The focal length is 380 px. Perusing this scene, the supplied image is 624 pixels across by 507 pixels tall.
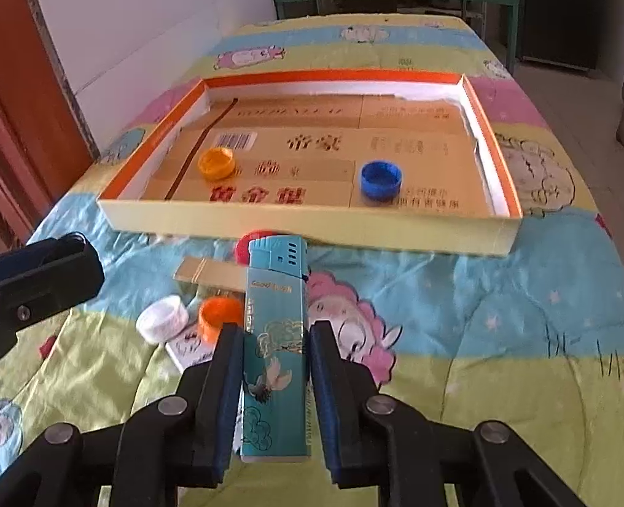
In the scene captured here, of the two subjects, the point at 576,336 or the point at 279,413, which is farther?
the point at 576,336

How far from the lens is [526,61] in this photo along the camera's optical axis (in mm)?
1782

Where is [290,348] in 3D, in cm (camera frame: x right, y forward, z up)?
(-0.7, 11.7, -3.0)

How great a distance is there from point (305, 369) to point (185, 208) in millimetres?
165

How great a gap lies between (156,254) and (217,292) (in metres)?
0.070

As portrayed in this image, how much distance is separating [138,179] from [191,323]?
0.167 meters

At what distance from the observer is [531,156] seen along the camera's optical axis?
295 millimetres

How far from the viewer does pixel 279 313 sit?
12.4 cm

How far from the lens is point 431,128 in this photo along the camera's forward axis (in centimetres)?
32.6

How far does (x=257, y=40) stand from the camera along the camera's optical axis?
61.3cm

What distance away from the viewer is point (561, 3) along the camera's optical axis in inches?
56.28

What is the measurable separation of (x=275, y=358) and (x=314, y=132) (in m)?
0.259

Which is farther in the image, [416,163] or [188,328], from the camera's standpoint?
[416,163]

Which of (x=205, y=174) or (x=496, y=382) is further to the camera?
(x=205, y=174)

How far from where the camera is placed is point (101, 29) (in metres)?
0.351

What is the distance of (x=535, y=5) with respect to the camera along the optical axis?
1487 millimetres

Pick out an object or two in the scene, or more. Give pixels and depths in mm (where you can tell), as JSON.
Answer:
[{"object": "orange cap", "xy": [217, 164], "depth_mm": 307}, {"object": "teal lighter", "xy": [277, 345], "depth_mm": 118}, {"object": "flat tan strip", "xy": [211, 274], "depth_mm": 218}, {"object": "blue cap", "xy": [380, 180], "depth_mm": 276}, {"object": "shallow cardboard box lid", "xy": [311, 229]}, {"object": "white cap", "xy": [161, 320], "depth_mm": 201}]

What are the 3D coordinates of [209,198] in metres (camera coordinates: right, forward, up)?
(-0.081, 0.290, 0.043)
